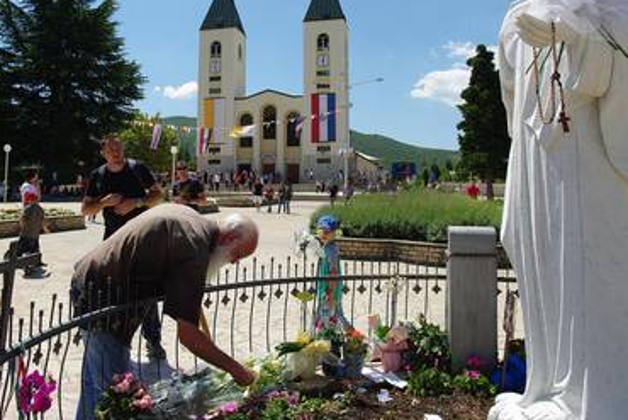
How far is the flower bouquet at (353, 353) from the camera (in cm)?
427.0
